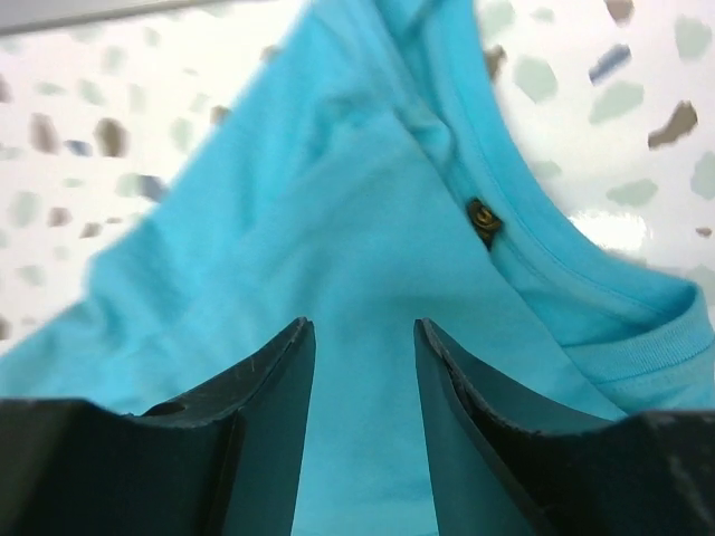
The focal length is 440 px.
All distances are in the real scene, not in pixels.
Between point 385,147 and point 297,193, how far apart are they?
0.04m

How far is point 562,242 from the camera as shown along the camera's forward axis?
0.17m

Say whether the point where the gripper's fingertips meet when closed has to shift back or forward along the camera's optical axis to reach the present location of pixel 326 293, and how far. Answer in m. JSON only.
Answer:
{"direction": "forward", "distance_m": 0.041}

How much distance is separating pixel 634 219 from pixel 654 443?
0.535ft

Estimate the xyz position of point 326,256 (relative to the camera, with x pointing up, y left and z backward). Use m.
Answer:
(0.008, 0.017, -0.187)

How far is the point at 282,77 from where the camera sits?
0.19 meters

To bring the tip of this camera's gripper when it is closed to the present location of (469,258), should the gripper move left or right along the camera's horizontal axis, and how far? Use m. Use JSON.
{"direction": "right", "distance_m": 0.042}

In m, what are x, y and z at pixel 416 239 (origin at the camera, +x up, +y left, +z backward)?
(0.014, -0.020, -0.178)

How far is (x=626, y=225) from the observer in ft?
0.56

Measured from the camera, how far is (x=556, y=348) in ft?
0.57

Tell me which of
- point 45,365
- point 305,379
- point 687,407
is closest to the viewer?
point 305,379

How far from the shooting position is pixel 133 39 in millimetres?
206

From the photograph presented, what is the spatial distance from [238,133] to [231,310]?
0.08 metres

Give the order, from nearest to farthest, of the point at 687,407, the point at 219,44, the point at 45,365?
1. the point at 687,407
2. the point at 219,44
3. the point at 45,365

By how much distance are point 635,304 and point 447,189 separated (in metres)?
0.09

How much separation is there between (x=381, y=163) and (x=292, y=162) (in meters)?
0.04

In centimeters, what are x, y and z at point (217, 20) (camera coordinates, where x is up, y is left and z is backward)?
(11.5, 6.7, -19.7)

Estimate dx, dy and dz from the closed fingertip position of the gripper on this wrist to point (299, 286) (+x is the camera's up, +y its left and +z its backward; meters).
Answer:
(0.013, 0.027, -0.041)

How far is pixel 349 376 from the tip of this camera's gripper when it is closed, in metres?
0.05

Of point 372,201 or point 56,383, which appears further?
point 56,383

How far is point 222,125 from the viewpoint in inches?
7.79

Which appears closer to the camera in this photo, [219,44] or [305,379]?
[305,379]

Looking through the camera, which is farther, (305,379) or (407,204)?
(407,204)

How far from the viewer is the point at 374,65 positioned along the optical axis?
0.17 metres

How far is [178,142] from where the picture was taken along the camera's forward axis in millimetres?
207

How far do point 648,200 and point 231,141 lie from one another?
0.17 m

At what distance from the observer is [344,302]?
19.0 centimetres
